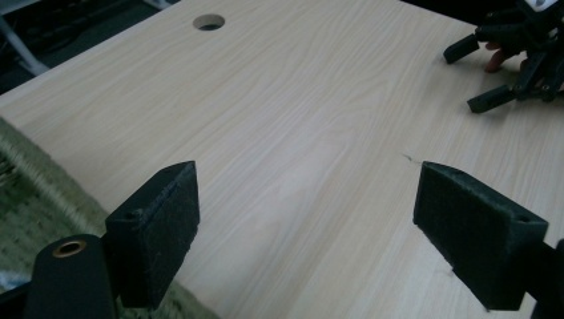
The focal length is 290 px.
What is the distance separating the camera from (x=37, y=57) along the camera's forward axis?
1.438 m

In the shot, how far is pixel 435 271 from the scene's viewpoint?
239mm

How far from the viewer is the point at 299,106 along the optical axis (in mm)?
344

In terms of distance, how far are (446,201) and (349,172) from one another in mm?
211

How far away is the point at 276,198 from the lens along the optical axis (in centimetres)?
27.3

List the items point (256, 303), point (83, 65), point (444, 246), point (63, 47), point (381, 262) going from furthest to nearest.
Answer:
point (63, 47)
point (83, 65)
point (381, 262)
point (256, 303)
point (444, 246)

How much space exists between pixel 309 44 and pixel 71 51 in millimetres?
1603

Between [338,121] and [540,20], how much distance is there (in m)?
0.240

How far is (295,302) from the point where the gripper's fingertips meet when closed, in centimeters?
15.0

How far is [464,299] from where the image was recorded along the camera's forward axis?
8.96 inches

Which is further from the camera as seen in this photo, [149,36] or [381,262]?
[149,36]

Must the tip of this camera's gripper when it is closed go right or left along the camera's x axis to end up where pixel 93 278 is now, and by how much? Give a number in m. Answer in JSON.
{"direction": "left", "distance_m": 0.044}

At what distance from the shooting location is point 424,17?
46.8cm

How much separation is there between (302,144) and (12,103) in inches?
13.49

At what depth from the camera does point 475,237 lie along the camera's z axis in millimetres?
73

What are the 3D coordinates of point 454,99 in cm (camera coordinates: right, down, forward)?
(21.6, -7.6, 36.1)

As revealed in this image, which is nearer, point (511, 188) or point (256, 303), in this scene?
point (256, 303)

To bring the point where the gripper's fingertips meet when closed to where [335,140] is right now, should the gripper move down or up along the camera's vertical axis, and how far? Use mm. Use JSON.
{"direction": "up", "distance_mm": 29}

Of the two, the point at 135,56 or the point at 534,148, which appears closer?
the point at 534,148

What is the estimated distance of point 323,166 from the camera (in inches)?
11.64

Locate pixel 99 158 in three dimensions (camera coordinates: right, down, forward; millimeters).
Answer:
(-188, -1, 294)

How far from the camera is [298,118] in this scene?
1.091 ft

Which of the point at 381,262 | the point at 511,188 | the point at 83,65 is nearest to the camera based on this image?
the point at 381,262

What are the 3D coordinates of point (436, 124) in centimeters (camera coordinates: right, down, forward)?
(18.0, -4.1, 33.5)

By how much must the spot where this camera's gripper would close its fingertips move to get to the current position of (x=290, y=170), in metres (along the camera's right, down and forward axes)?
(-0.001, 0.004, 0.178)

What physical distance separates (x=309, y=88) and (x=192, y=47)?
0.181 meters

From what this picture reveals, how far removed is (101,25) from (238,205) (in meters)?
1.843
